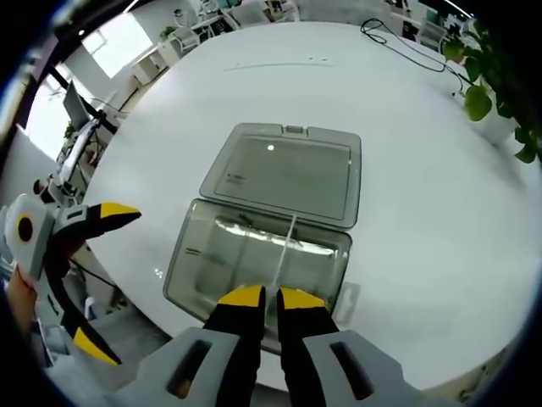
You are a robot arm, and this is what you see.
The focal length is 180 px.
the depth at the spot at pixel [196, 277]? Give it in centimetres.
The spot at pixel [196, 277] sits about 19.1 centimetres away.

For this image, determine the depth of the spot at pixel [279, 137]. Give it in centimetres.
Roughly 20.7 centimetres.

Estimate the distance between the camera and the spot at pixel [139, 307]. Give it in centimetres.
19.5 centimetres from the camera.

